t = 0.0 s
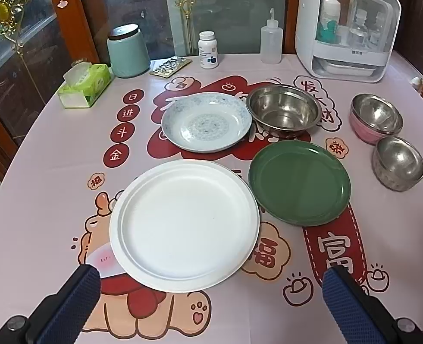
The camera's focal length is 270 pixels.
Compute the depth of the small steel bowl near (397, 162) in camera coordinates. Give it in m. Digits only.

0.412

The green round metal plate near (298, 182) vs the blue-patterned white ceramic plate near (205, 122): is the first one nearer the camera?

Yes.

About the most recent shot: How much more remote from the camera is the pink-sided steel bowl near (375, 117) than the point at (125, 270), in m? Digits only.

0.147

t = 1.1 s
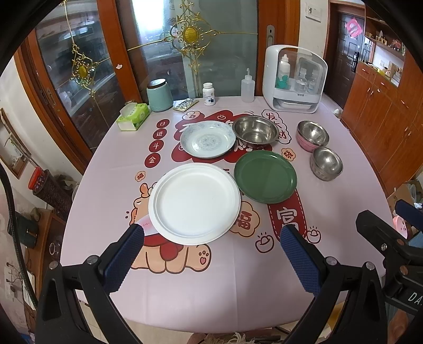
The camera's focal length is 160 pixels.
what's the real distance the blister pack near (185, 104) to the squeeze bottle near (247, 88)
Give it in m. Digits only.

0.292

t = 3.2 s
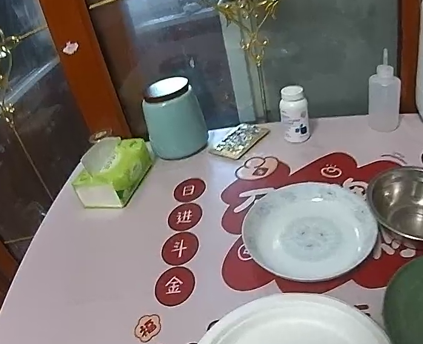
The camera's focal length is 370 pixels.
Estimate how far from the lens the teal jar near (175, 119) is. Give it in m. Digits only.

0.681

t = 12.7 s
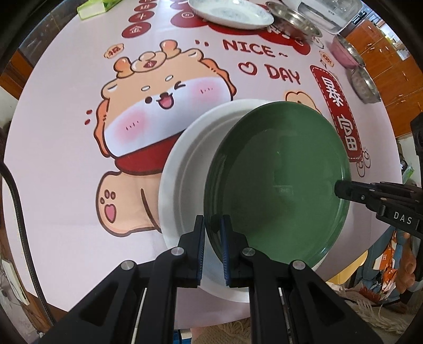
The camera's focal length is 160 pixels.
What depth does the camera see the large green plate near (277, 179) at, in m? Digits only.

0.138

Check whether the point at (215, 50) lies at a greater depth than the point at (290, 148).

Yes.

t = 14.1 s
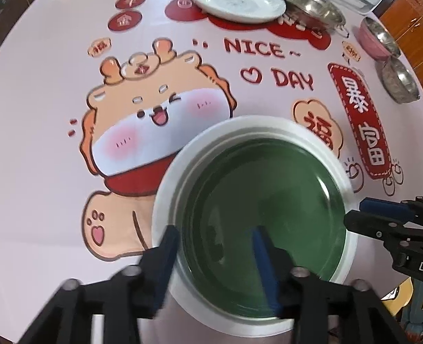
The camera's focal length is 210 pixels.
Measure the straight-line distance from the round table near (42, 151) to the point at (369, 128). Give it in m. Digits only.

0.460

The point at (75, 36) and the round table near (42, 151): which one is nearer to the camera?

round table near (42, 151)

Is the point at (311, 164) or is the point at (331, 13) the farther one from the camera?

point at (331, 13)

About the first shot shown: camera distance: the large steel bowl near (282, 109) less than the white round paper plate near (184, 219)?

No.

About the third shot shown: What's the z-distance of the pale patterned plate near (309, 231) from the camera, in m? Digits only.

0.486

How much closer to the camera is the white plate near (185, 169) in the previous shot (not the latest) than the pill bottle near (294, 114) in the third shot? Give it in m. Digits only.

0.510

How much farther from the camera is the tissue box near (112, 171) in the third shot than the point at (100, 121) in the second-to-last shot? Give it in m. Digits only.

0.490

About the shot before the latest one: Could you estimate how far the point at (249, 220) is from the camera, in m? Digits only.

0.132

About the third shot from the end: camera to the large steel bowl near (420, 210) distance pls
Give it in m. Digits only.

0.472

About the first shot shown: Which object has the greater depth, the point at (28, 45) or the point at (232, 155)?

point at (28, 45)

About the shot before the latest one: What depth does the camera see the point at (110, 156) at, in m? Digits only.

0.150

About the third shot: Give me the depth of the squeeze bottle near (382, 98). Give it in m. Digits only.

0.638

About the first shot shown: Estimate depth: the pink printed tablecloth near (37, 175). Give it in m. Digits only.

0.491

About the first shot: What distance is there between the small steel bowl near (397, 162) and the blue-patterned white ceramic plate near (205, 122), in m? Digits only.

0.393

